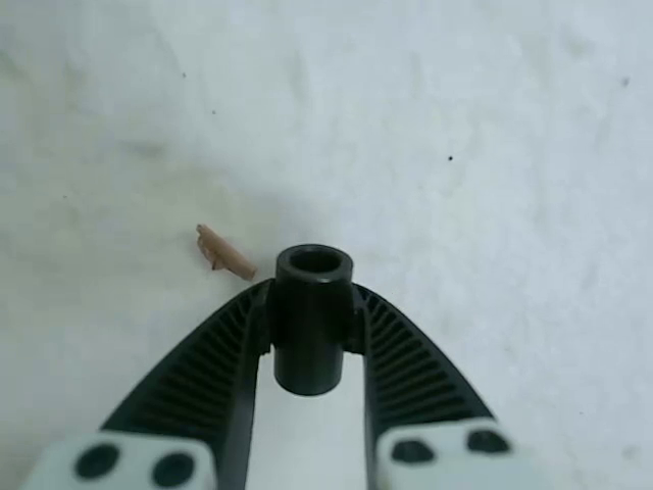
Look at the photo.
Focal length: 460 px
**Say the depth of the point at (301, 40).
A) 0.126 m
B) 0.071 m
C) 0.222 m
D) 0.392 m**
A

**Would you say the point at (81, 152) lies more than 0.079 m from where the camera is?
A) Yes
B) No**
A

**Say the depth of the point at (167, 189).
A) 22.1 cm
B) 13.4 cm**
B

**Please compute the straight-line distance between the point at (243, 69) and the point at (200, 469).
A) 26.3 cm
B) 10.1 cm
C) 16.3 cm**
B

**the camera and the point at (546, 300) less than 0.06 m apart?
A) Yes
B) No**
B

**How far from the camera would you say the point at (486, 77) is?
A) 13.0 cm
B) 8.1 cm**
A

